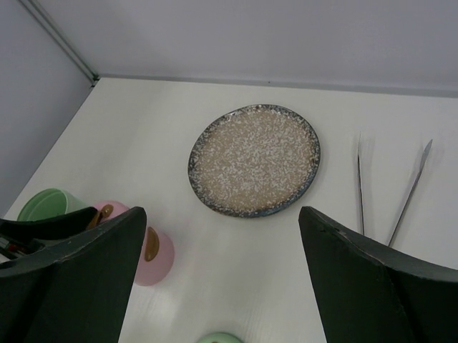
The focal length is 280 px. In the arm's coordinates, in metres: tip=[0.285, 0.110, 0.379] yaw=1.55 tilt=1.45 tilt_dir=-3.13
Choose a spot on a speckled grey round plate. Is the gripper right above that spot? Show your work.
Speckled grey round plate: at (253, 163)
Spot straight below the gripper: (282, 306)
Offset right in the picture ≈ -0.030 m
Offset up in the picture ≈ 0.270 m
Picture right, in the arm's axes = (cos(yaw), sin(yaw)) = (cos(1.55), sin(1.55)) = (0.021, 1.000)
Picture up, in the arm's axes = (-sin(yaw), cos(yaw)) = (-1.000, 0.021)
Move = offset right · picture right + offset up · picture up = -0.030 · (0.021, 1.000) + 0.270 · (-1.000, 0.021) = (-0.271, -0.024) m
Target = tip + move = (0.285, 0.110) + (-0.271, -0.024) = (0.014, 0.086) m
Length of the move = √((-0.271)² + (-0.024)²) = 0.272 m
Lined up (within 0.02 m)? 0.272 ≥ 0.02, so no
